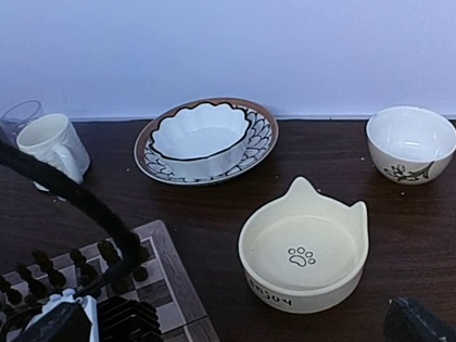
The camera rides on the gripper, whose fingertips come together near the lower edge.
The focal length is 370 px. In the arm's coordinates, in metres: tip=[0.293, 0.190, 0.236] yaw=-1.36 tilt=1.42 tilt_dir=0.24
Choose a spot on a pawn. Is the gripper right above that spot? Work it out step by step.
Pawn: pixel (14, 296)
Spot straight below the gripper: below the image
Offset right in the image: about -0.272 m
Offset up in the image: about 0.126 m
Image right, in the arm's axes = (cos(yaw), sin(yaw)) = (cos(-1.36), sin(-1.36)) = (0.209, -0.978)
Image up, in the arm's axes = (-sin(yaw), cos(yaw)) = (0.978, 0.209)
Move = offset right * image right + offset up * image up = -0.272 * (0.209, -0.978) + 0.126 * (0.978, 0.209) = (0.066, 0.292) m
Target = tip + move = (0.293, 0.190) + (0.066, 0.292) = (0.359, 0.482) m
Distance to move = sqrt(0.066^2 + 0.292^2) = 0.299 m
Lined up (within 0.02 m)? 0.299 >= 0.02, so no
